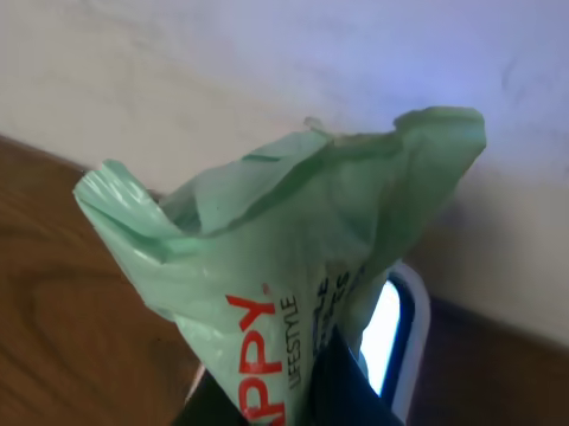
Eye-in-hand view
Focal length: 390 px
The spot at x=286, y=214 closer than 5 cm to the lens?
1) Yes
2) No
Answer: 2
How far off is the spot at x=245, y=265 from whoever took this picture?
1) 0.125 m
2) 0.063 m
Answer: 2
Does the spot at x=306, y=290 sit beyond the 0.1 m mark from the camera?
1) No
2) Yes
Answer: 1
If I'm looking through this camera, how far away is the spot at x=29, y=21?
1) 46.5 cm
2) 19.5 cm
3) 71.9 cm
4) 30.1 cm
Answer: 2
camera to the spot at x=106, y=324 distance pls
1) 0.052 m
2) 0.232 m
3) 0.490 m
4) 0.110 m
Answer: 2
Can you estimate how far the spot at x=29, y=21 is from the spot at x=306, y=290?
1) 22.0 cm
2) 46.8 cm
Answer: 1
